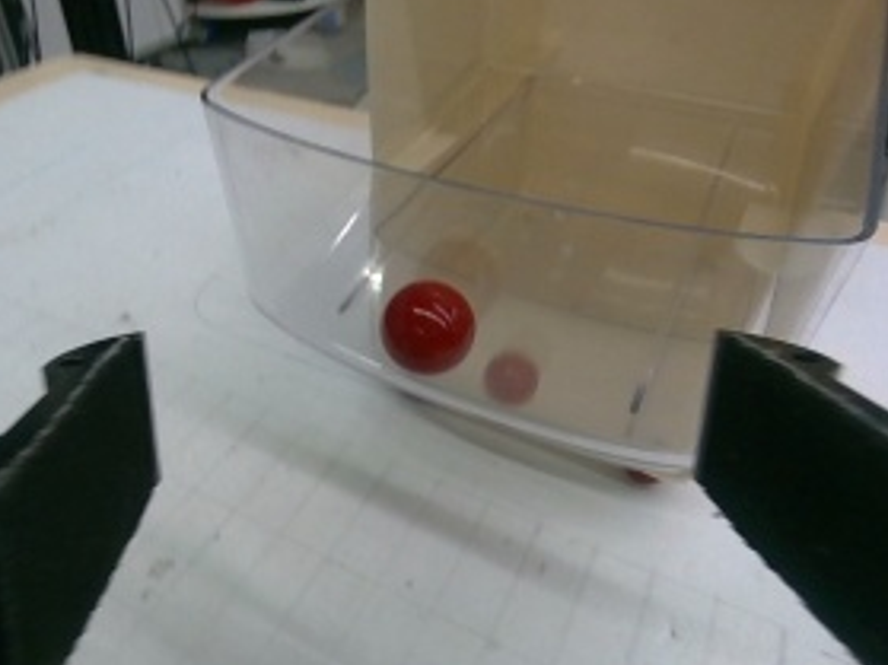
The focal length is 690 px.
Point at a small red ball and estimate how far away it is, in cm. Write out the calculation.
Location: (431, 326)
Edge pixels: (428, 281), (428, 373)
Size in the image = 373 - 281 = 92 px
Actual size: about 1.6 cm
Distance = focal length * actual size / size in the image = 690 * 1.6 / 92 = 12.0 cm
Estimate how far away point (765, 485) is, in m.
0.086
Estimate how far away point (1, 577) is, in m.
0.065
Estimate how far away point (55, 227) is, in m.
0.404
